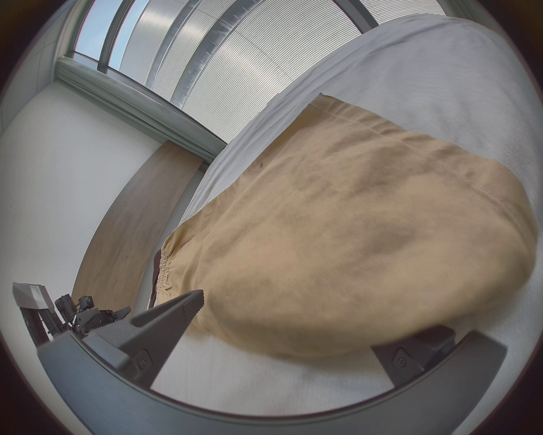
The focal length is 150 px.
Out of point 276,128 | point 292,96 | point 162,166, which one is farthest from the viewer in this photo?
point 162,166

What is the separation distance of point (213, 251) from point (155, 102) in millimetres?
1399

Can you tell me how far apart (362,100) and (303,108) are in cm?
15.0

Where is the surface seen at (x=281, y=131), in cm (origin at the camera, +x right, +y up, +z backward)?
(2.0, 16.8, -26.1)

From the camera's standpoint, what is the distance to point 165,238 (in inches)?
32.51

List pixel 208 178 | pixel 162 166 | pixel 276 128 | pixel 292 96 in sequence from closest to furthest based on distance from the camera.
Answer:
pixel 276 128 < pixel 292 96 < pixel 208 178 < pixel 162 166

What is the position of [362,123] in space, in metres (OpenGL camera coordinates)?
(0.075, 0.077, -0.095)

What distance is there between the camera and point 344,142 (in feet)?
0.298

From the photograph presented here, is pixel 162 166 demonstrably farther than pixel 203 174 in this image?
No

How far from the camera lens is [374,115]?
9.4 centimetres

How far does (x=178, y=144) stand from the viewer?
1058 mm

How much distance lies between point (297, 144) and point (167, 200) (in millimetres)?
1079

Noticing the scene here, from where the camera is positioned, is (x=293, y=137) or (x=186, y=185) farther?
(x=186, y=185)

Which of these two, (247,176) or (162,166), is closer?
(247,176)

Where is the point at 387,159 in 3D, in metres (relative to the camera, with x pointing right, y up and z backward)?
(0.061, 0.030, -0.061)

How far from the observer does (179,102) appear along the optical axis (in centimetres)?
88.5

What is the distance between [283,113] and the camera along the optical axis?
32.8cm

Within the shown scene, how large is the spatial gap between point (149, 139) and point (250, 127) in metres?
1.084

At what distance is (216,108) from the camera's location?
94.1cm

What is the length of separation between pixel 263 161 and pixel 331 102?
12.4 cm

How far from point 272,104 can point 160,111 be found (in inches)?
36.87

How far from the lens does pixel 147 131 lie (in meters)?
0.934

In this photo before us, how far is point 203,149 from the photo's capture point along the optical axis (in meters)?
1.125
